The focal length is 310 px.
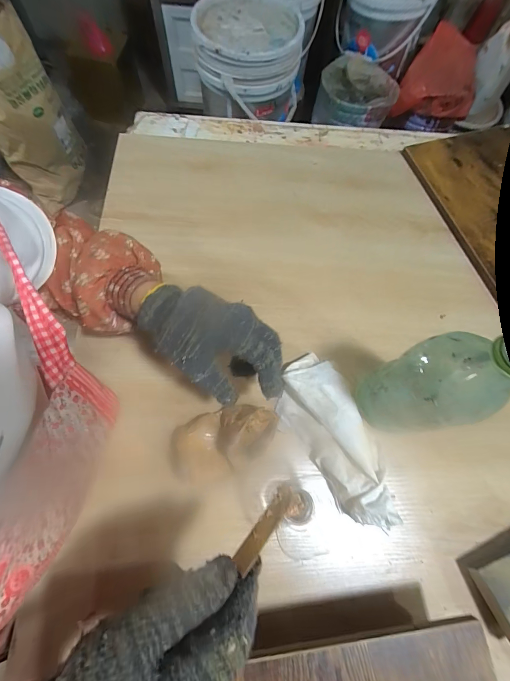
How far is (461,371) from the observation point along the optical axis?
8.97 inches

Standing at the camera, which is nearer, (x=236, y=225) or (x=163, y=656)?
(x=163, y=656)

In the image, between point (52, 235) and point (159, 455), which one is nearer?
point (52, 235)

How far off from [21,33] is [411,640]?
1.867 metres

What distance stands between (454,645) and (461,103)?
1297 mm

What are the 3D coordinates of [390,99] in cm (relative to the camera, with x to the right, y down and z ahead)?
(39.5, -70.1, 89.4)

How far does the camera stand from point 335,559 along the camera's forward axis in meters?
0.316

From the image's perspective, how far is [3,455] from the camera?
18.2 cm

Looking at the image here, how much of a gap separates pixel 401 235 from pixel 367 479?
0.345 metres

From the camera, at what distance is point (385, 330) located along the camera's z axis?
404 millimetres

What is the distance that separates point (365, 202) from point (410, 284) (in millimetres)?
145

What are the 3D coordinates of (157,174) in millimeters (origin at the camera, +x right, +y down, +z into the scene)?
(-150, -255, 473)

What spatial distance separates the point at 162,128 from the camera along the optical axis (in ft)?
1.651

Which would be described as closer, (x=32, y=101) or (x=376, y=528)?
(x=376, y=528)

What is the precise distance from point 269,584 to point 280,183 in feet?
1.666

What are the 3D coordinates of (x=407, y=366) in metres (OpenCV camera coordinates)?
(0.138, 0.024, 0.277)

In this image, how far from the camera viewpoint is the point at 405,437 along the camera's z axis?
1.161 feet

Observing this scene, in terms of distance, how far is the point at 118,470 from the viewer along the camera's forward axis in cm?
32.4

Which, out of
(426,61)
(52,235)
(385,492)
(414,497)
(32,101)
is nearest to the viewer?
(52,235)

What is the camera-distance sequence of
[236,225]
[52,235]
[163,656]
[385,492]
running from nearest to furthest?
1. [163,656]
2. [52,235]
3. [385,492]
4. [236,225]

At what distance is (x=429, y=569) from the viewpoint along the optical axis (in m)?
0.320

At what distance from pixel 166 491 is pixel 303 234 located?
0.372 metres

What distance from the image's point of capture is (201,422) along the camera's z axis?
1.103ft
